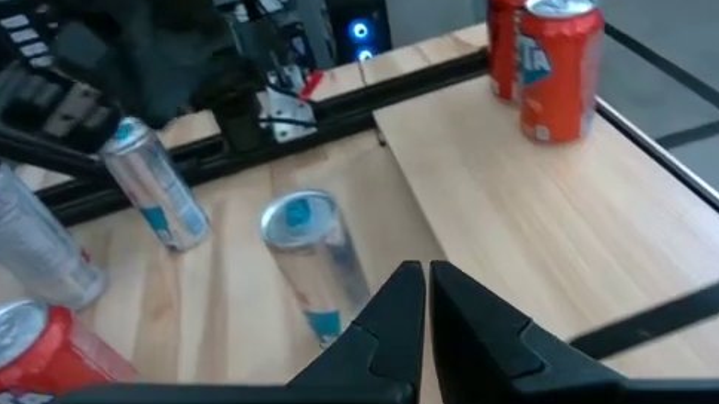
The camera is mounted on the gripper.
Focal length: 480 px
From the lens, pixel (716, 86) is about 1.769 m away.
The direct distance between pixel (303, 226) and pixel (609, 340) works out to 0.190 m.
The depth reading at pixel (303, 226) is 0.300 m.
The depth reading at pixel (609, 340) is 0.152 m.
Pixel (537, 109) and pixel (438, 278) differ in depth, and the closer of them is pixel (438, 278).
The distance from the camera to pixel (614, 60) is 2.071 m.
